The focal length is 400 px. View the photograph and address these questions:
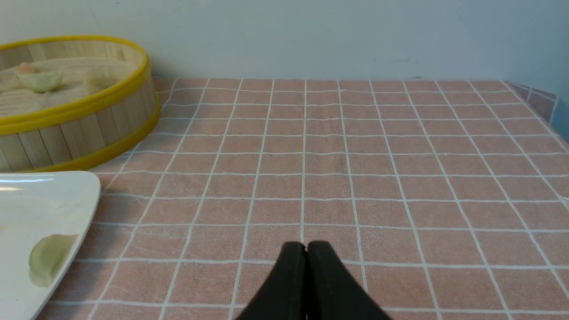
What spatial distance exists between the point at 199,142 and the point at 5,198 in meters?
0.19

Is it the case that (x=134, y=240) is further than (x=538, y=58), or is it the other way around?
(x=538, y=58)

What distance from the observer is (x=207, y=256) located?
0.32m

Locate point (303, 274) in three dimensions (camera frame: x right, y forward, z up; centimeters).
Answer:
(0.3, 9.5, -2.5)

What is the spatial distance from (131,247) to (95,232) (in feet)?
0.13

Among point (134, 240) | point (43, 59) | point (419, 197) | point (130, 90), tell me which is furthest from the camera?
point (43, 59)

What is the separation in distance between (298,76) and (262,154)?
0.21 meters

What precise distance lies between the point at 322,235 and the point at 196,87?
0.35m

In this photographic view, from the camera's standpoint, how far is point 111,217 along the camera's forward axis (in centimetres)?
36.1

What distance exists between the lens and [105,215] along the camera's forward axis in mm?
363

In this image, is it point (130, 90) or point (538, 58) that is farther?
point (538, 58)

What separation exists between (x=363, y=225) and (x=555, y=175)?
0.712 ft

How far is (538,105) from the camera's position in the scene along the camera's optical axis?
24.04 inches

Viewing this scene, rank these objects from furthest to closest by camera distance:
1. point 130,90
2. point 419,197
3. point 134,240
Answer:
point 130,90 > point 419,197 > point 134,240

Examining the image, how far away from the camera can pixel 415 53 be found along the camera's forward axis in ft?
1.92

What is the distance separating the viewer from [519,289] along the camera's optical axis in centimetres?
29.4

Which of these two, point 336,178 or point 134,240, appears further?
point 336,178

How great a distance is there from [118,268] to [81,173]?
11.4cm

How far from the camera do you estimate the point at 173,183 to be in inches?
15.88

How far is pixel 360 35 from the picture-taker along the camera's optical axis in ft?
1.88

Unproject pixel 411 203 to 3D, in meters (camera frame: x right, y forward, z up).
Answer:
(0.110, 0.375, -0.034)

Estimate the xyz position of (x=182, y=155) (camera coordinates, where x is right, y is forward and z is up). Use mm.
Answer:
(-122, 445, 13)

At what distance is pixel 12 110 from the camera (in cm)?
48.0
